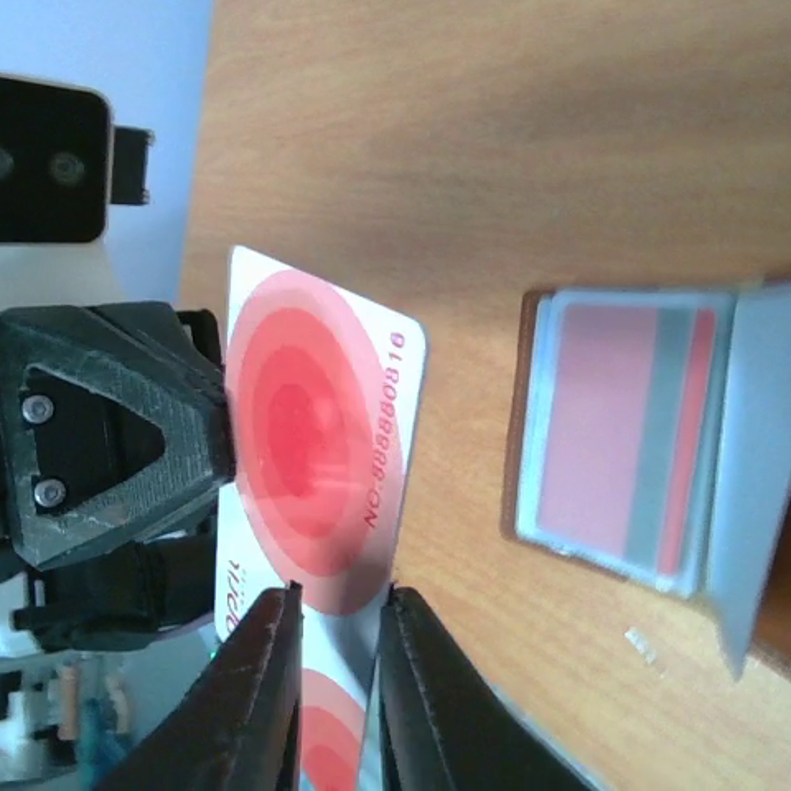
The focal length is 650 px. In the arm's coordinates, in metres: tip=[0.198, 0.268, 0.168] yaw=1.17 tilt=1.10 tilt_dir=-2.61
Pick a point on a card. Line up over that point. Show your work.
Card: pixel (323, 361)
Where the gripper would land: (348, 619)
Error right in the picture: about 0.001 m
Error up in the picture: about 0.038 m
Picture right, in the arm's axes = (cos(yaw), sin(yaw)) = (cos(1.17), sin(1.17)) = (0.390, 0.921)
Picture up, in the arm's axes = (-sin(yaw), cos(yaw)) = (-0.921, 0.390)
Move = error right * picture right + error up * picture up = 0.001 * (0.390, 0.921) + 0.038 * (-0.921, 0.390) = (-0.035, 0.016) m
New position = tip + move = (0.198, 0.268) + (-0.035, 0.016) = (0.163, 0.284) m
Distance to move = sqrt((-0.035)^2 + 0.016^2) = 0.038 m
Lined up to begin with (within 0.02 m)? 0.038 >= 0.02, so no
